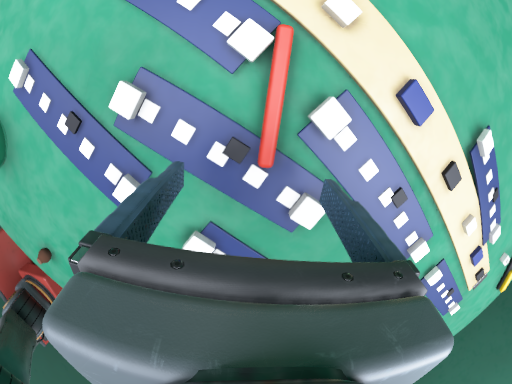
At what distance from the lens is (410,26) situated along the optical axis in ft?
0.63

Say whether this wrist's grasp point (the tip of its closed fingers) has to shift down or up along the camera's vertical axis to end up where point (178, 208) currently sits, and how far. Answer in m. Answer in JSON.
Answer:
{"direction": "down", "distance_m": 0.031}

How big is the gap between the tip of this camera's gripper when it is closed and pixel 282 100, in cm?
9.2

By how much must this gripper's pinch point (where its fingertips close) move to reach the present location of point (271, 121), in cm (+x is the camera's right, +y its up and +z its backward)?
(1.8, 6.4, -2.3)

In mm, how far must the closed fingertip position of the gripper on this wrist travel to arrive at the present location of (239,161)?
55

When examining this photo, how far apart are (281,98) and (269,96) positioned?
12 millimetres

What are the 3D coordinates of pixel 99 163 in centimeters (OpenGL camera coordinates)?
(-20.7, 3.8, -25.5)

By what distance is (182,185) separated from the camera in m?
0.20

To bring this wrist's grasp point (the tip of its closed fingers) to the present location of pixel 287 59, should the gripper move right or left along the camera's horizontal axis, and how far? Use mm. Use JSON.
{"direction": "right", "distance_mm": 34}

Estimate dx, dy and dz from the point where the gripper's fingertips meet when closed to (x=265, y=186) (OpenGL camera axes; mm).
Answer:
(13, -2, -65)

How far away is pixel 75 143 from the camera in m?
0.24

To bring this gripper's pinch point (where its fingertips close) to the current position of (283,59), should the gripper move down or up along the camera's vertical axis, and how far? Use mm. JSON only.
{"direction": "up", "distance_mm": 124}

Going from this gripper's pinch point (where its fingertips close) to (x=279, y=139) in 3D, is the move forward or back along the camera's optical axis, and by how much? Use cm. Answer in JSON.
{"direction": "forward", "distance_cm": 4.7}

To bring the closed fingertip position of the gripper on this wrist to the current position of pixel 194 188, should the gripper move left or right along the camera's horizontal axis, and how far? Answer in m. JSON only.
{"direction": "left", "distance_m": 0.074}

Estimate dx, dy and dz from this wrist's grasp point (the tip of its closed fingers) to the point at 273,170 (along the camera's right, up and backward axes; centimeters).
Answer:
(2.2, 1.6, -5.7)

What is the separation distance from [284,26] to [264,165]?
15.2 cm

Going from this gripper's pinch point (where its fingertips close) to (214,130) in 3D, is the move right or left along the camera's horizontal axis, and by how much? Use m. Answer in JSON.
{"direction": "left", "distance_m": 0.044}

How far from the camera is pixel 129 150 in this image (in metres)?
0.26

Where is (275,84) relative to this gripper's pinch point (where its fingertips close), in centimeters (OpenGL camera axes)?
(2.2, 10.0, -0.7)

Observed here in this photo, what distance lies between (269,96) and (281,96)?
1.2cm
